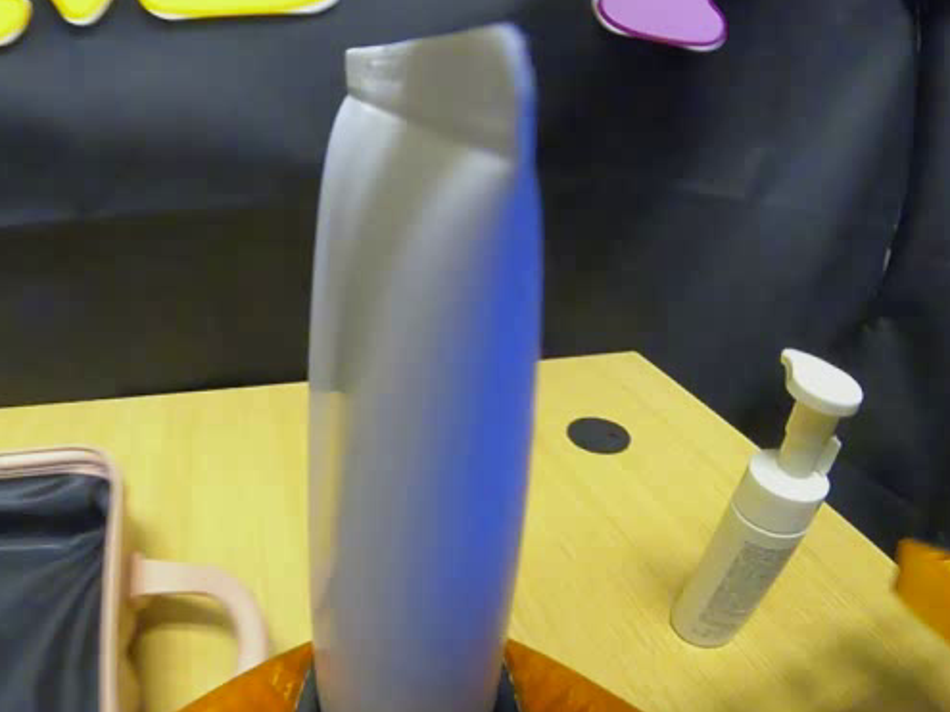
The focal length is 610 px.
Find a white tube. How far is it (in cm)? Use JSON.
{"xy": [423, 398], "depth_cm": 7.7}
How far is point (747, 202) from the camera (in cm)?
52.1
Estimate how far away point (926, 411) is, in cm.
54.8
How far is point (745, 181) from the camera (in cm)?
50.7
